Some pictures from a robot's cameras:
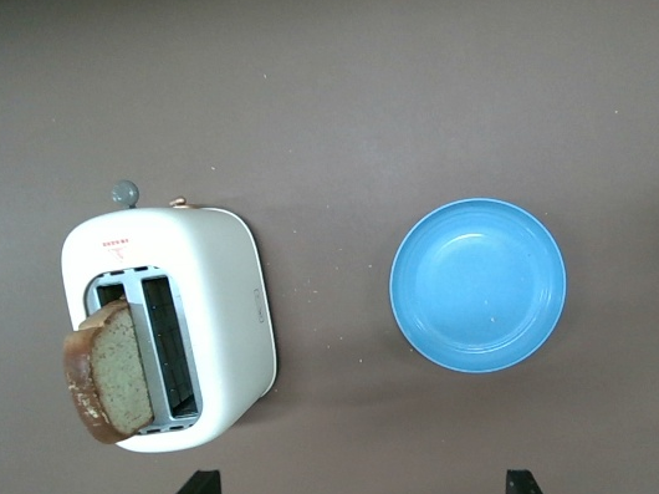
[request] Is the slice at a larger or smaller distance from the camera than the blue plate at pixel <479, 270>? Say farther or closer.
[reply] closer
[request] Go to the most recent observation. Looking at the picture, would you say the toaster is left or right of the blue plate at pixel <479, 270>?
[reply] left
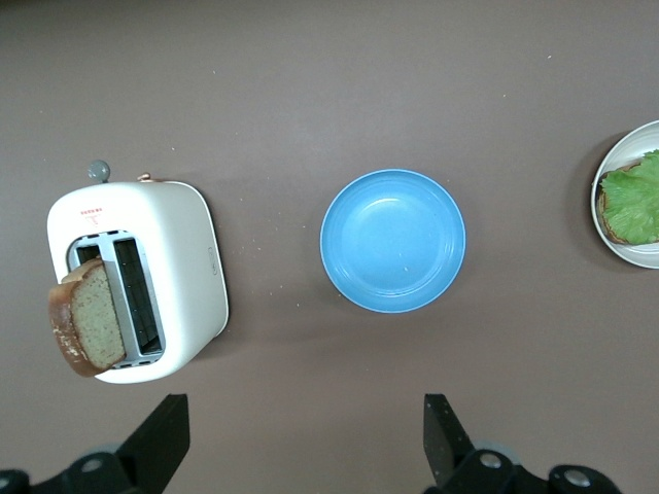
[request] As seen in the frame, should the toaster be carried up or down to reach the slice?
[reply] down
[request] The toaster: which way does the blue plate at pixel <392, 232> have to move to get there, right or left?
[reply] left
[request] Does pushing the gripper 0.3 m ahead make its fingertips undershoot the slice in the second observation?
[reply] no
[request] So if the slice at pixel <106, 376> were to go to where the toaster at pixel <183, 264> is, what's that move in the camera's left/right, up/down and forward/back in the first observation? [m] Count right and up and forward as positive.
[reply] 0.045, 0.091, 0.037
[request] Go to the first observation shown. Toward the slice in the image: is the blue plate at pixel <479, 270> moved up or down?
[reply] down
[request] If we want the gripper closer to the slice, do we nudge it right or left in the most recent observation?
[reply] left
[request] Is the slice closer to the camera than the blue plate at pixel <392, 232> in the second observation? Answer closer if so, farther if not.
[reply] closer
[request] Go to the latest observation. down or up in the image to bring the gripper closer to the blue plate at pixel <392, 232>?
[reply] up
